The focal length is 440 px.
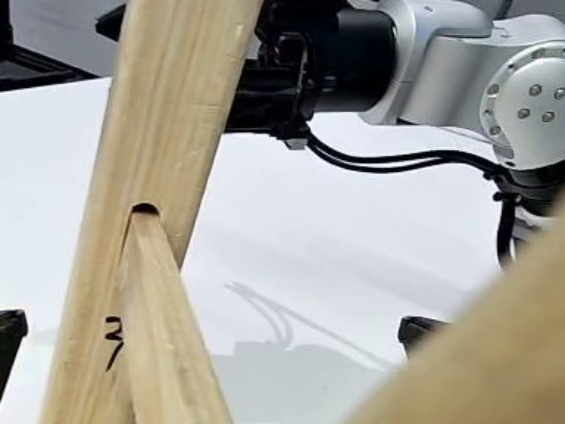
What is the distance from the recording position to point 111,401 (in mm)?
178

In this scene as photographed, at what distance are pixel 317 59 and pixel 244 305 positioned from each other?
197 millimetres

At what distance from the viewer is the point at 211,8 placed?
5.34 inches

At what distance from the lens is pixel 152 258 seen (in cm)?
12.0

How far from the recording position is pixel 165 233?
14.3 centimetres

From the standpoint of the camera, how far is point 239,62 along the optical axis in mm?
143

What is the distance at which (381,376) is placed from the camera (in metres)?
0.334

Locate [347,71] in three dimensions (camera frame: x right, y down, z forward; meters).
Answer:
(0.032, -0.069, 0.249)

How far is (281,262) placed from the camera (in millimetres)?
435

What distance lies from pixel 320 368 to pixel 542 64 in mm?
220

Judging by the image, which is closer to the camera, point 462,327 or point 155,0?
point 462,327

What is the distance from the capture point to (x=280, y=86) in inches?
9.31

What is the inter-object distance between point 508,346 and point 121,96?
0.385 ft

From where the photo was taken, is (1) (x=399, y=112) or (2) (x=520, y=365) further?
(1) (x=399, y=112)

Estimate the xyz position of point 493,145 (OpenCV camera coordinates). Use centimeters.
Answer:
(12.2, -3.7, 29.2)

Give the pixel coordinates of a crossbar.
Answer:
(172, 387)

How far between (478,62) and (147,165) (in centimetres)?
20.0

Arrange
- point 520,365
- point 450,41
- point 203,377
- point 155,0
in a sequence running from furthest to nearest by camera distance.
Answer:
point 450,41
point 155,0
point 203,377
point 520,365
